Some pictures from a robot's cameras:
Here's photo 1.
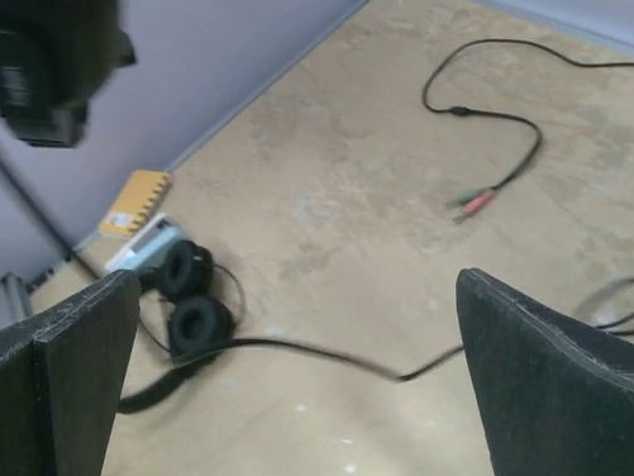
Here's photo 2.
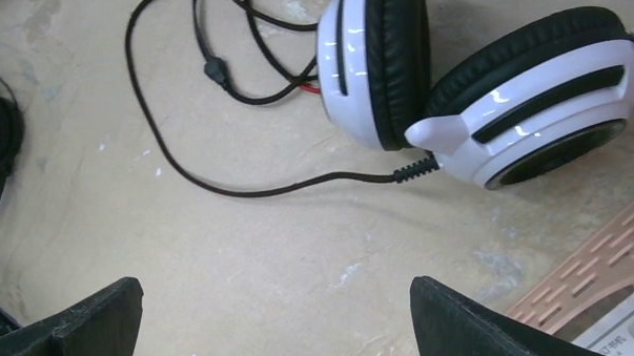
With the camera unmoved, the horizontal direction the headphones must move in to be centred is left.
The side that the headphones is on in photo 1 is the left.
